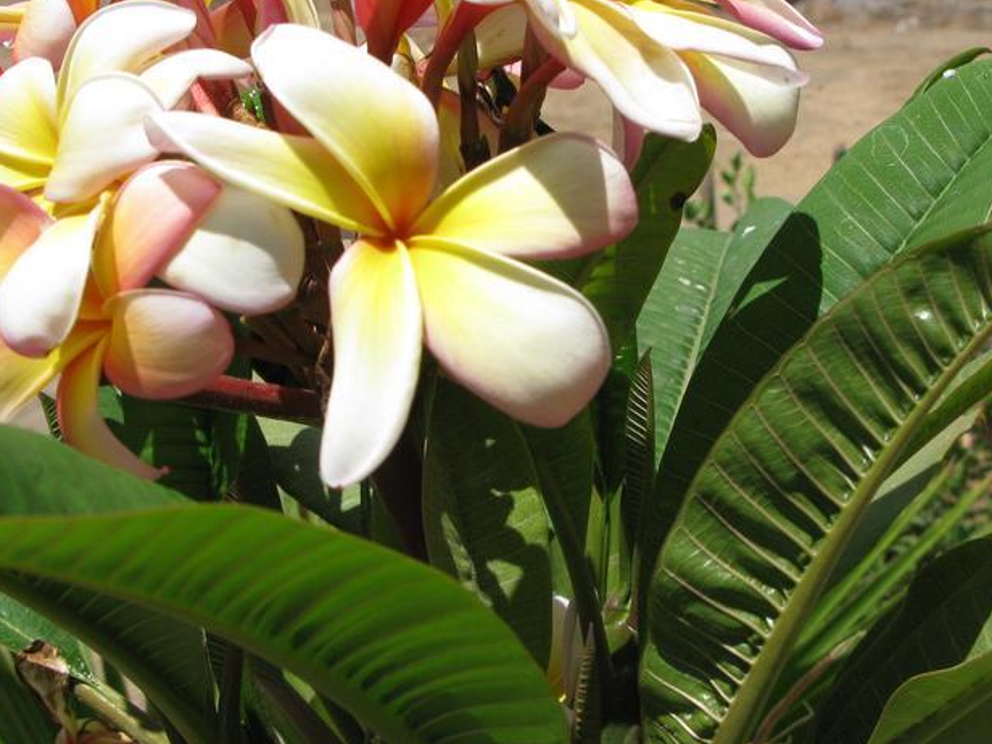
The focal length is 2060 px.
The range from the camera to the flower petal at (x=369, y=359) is 34 cm.
